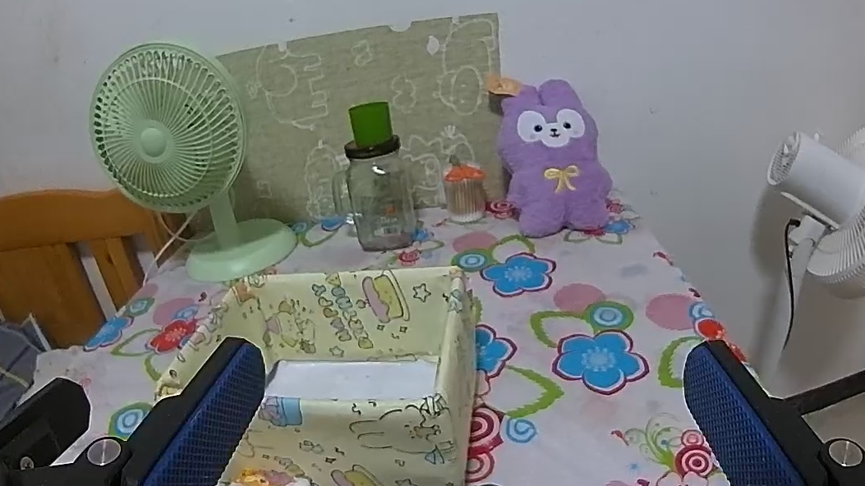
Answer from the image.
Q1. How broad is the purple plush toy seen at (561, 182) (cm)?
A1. The span of the purple plush toy seen at (561, 182) from edge to edge is 11.9 cm.

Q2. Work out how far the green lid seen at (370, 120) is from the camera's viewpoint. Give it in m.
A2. The estimated depth of the green lid seen at (370, 120) from the camera is 0.609 m.

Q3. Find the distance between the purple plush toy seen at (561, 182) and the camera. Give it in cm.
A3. From the lens, the purple plush toy seen at (561, 182) is about 63.2 cm away.

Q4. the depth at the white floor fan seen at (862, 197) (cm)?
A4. In camera coordinates, the white floor fan seen at (862, 197) has a depth of 59.0 cm.

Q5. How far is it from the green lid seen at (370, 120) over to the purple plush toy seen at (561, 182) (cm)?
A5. The segment joining the green lid seen at (370, 120) and the purple plush toy seen at (561, 182) has a length of 25.1 cm.

